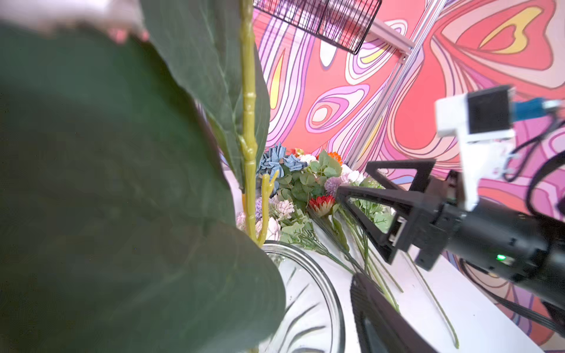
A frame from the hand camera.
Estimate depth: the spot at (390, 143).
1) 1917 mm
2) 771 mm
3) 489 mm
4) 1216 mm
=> 2
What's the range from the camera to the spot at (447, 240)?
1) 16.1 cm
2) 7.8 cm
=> 1
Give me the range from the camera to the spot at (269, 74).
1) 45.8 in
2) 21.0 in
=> 2
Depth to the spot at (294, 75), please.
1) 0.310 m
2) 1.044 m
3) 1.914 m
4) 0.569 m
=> 4
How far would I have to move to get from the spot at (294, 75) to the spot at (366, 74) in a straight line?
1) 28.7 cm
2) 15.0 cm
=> 1
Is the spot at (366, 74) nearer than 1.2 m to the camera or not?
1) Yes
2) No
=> 1
